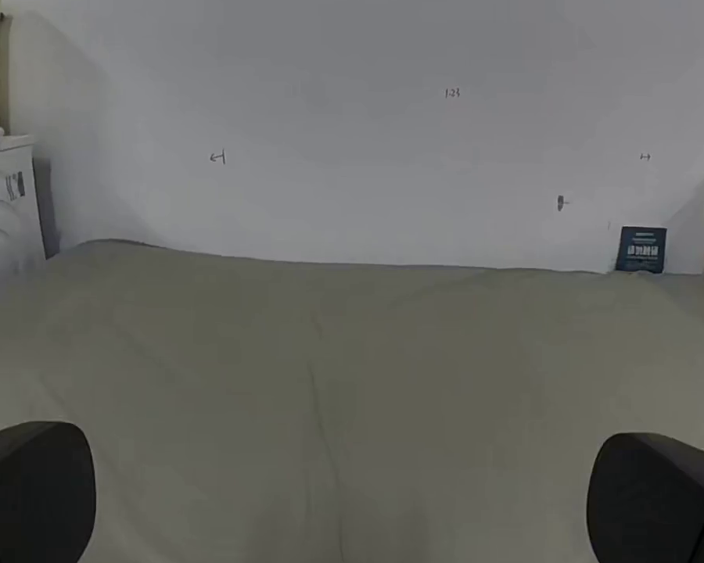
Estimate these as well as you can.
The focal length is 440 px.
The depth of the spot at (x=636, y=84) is 1.01 m.
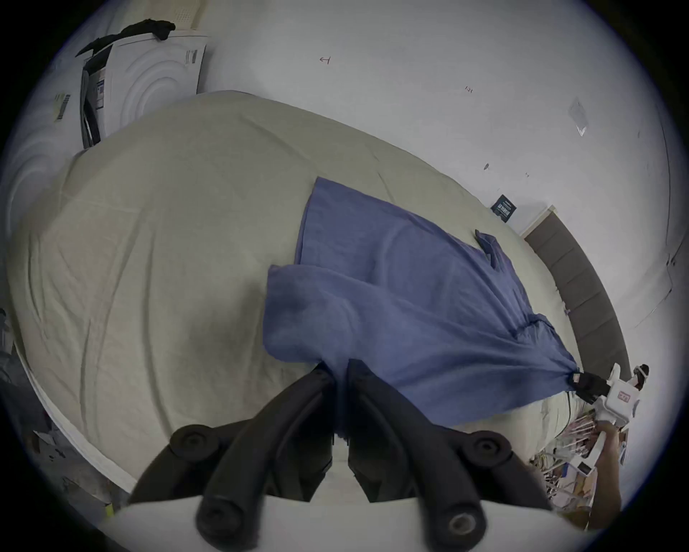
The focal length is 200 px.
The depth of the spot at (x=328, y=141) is 0.48 m.
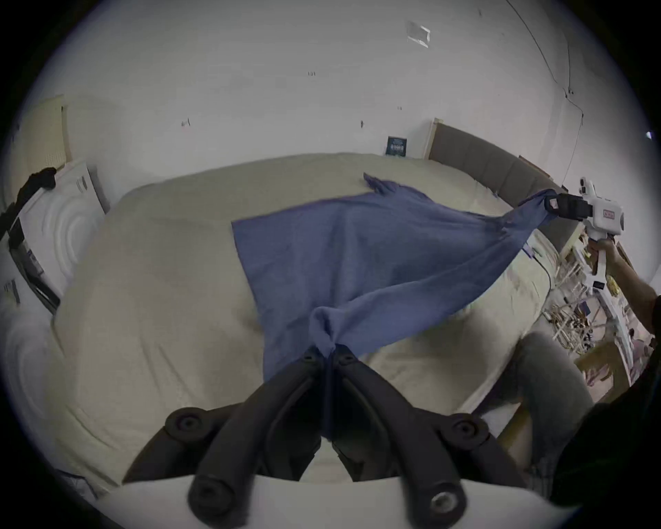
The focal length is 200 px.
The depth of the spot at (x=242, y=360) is 0.23 m.
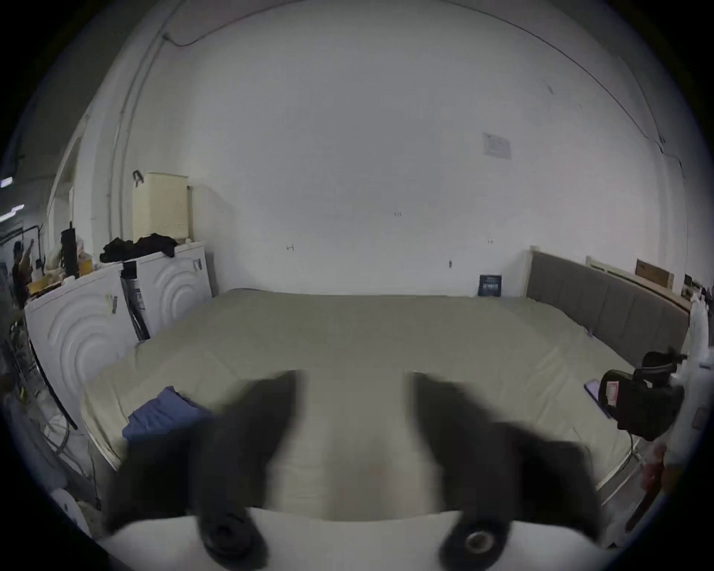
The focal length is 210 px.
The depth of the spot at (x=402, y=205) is 1.13 m.
